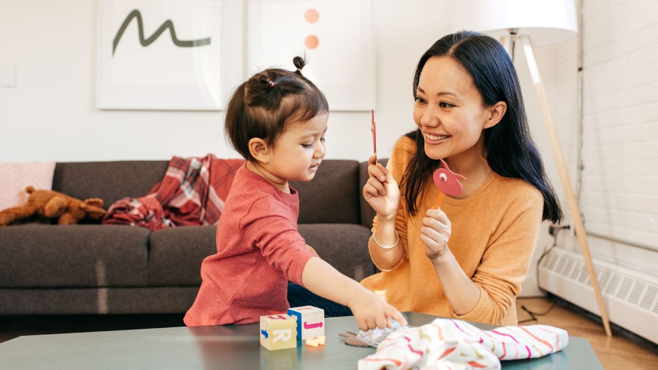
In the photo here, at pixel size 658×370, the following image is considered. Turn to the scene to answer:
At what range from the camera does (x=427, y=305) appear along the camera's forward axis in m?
1.33

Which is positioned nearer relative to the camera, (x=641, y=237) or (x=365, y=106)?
(x=641, y=237)

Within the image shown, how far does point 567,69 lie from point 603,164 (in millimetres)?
689

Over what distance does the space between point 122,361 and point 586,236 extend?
9.55 ft

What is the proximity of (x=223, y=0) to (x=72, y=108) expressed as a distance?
3.65ft

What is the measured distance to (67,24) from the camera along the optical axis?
3.45 m

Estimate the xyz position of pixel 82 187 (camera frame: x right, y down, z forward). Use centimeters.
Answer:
(-135, 1, 316)

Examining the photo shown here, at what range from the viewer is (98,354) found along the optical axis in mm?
869

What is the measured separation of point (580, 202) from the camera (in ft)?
10.6

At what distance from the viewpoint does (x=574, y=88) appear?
3.30 m

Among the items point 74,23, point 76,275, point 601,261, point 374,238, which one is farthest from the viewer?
point 74,23

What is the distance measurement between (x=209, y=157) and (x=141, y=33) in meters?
0.92

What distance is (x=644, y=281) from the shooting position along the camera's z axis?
8.24 ft

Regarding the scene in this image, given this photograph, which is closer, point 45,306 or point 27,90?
point 45,306

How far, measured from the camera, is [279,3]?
11.5 ft

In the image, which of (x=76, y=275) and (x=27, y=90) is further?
(x=27, y=90)

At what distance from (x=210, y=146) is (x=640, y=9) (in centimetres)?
235

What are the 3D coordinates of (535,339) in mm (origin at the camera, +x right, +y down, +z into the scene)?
(312, 234, 881)

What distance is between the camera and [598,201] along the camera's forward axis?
304cm

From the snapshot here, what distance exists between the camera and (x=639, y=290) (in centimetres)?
251

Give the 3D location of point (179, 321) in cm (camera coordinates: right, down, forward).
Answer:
(-73, 67, 284)

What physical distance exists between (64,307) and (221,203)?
0.94 metres

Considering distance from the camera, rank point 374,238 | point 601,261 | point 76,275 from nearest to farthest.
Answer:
point 374,238, point 76,275, point 601,261
